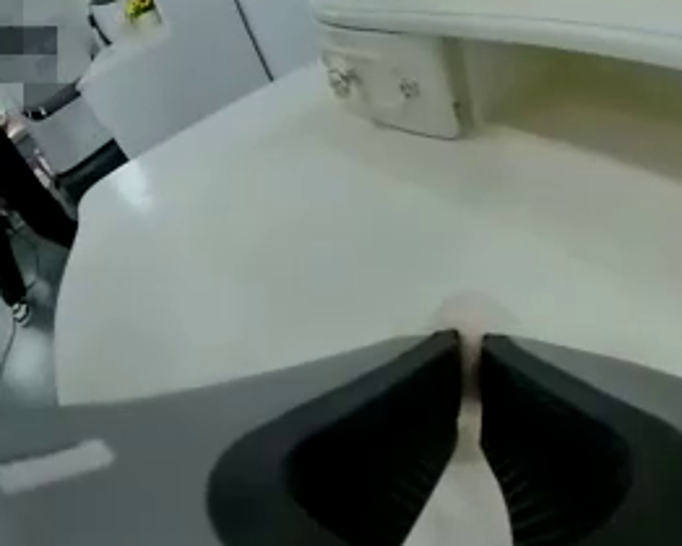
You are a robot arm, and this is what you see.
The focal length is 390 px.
Depth reading at pixel (279, 279)?
Answer:
approximately 0.228 m
For pixel (282, 107) and pixel (675, 362), whose distance to the camera is larger?
Answer:
pixel (282, 107)
At what distance from the camera does pixel (243, 258) appear?
Answer:
approximately 0.253 m
What distance separates pixel (123, 74) from the camera?
Answer:
approximately 1.233 m
Work out how far pixel (581, 165) is from the camera's viewpoint.
Answer:
approximately 0.183 m
What distance separates pixel (243, 258) from pixel (592, 237)?
Answer:
approximately 0.197 m
